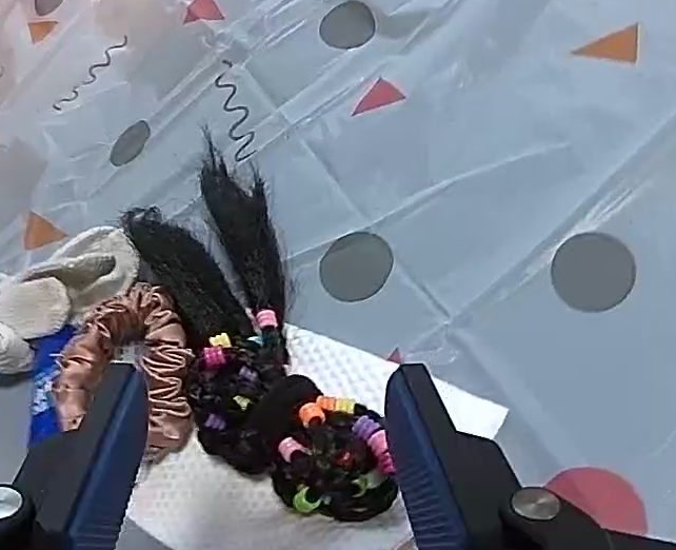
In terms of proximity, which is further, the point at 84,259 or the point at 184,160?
the point at 184,160

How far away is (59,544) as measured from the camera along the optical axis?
72 millimetres

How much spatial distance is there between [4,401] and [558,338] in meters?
0.259

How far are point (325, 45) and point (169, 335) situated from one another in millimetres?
177

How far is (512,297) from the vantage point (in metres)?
0.226

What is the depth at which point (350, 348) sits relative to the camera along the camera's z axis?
0.776ft

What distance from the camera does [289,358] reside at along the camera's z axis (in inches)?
9.39

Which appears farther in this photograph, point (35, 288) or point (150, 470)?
point (35, 288)

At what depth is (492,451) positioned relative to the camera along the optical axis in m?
0.095

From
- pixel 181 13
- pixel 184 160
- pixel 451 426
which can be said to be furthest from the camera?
pixel 181 13

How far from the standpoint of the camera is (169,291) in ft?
0.776

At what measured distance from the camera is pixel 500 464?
0.092 meters

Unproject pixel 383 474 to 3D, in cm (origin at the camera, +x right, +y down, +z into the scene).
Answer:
(1.4, 6.0, 18.7)

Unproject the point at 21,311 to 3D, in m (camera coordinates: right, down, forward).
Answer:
(-0.144, 0.019, 0.271)

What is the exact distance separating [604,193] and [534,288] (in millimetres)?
47

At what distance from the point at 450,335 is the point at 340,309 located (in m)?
0.046

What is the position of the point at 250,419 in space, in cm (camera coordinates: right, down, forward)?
(-2.7, 4.7, 20.3)

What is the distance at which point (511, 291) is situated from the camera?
0.747ft

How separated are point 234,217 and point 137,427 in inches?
6.72

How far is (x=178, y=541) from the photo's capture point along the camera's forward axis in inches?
8.57

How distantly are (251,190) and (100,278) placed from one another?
0.259 feet

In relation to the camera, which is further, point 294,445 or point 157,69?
point 157,69

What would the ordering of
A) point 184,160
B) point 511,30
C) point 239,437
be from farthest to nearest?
point 184,160
point 511,30
point 239,437
